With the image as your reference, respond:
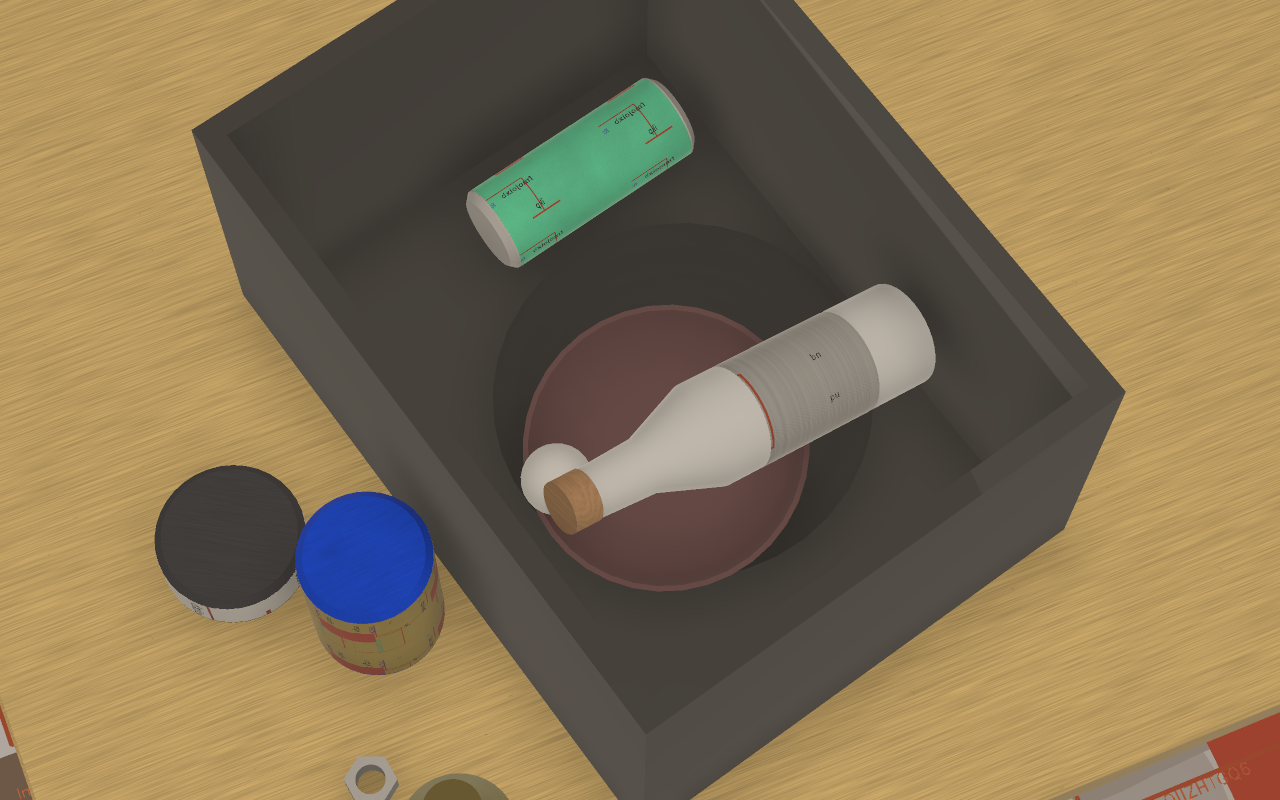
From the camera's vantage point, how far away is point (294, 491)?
167.2cm

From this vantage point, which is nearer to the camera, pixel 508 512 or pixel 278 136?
pixel 508 512

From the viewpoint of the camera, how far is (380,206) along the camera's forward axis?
1703 mm

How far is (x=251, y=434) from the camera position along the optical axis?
168.4cm

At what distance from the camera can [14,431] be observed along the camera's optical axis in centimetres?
168.4

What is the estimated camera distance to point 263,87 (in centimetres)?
151.9

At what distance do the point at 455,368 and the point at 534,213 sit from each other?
103mm

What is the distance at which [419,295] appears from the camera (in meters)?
1.71

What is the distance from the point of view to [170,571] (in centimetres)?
161.8

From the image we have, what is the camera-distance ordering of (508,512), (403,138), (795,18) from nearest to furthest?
(508,512), (795,18), (403,138)

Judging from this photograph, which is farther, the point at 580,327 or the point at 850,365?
the point at 580,327

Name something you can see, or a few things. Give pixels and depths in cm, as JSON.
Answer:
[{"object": "can", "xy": [580, 172], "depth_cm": 168.5}, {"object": "nut", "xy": [366, 766], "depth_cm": 160.3}]

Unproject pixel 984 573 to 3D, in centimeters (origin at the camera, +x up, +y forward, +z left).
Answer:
(-9.7, 161.9, -19.2)

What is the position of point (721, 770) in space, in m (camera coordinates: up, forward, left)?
(-0.204, 1.597, -0.045)

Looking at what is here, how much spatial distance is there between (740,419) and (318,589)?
241mm

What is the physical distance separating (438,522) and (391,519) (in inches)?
1.36

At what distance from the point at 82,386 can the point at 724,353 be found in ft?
1.24

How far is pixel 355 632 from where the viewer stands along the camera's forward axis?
1550 millimetres
